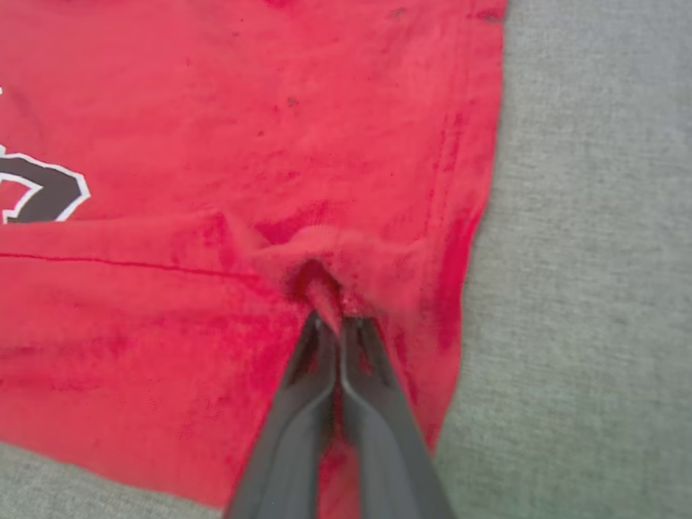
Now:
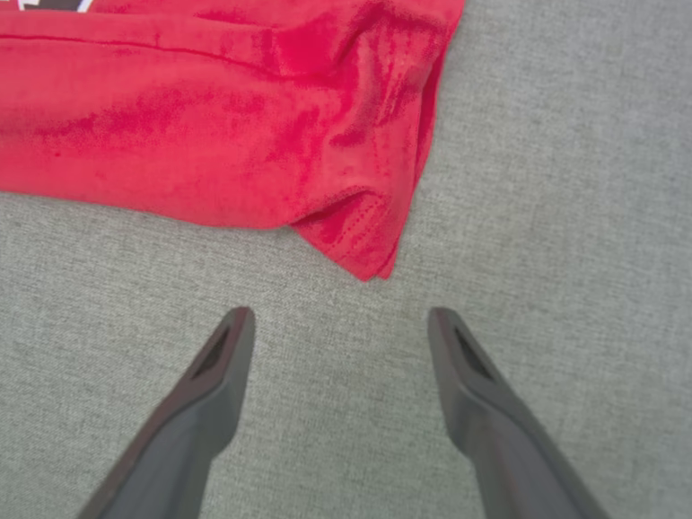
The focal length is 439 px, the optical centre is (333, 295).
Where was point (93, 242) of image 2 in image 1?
[21, 496]
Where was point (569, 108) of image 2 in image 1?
[667, 298]
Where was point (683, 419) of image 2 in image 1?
out of view
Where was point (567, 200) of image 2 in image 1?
out of view
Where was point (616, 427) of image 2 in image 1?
out of view
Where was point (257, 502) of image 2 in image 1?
out of view
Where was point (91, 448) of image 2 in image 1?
out of view
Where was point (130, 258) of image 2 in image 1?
out of view
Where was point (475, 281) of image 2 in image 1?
out of view
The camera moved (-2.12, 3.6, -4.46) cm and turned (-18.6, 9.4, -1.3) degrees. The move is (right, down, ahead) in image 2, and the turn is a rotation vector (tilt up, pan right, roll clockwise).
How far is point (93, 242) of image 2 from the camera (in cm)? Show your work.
In image 1: (21, 496)
Lens distortion: too large to triangulate
Estimated depth ≈ 16.4 cm
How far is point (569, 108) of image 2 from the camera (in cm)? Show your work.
In image 1: (667, 298)
Lens distortion: too large to triangulate
Estimated depth ≈ 16.6 cm
